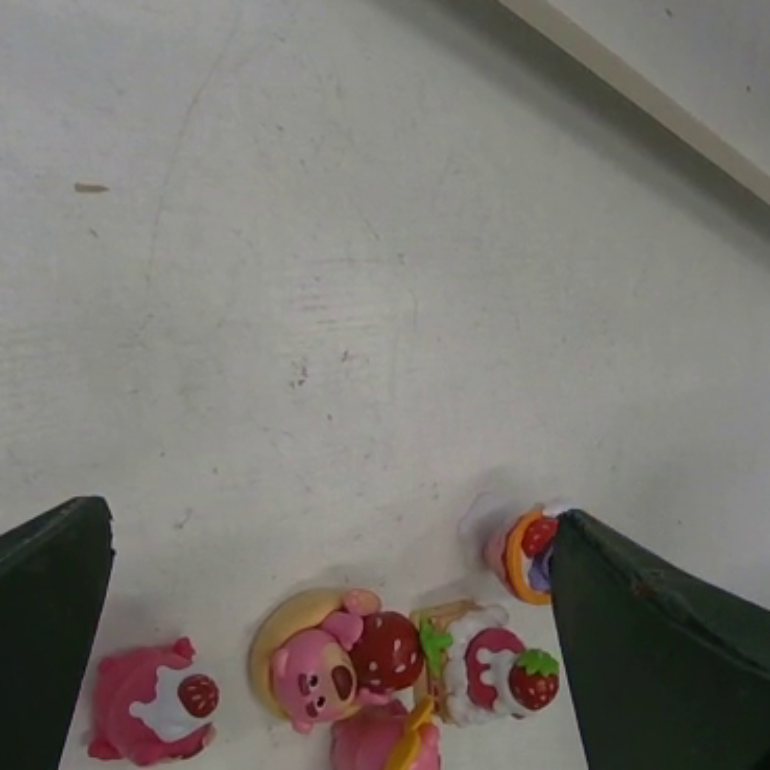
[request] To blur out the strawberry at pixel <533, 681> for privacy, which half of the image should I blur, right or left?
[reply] Right
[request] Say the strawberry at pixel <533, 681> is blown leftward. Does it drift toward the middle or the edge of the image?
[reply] The middle
